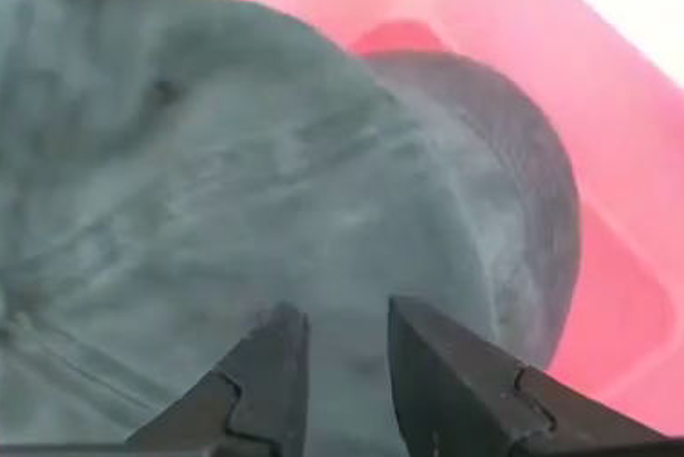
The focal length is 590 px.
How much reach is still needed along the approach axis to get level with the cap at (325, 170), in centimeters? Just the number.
3.9
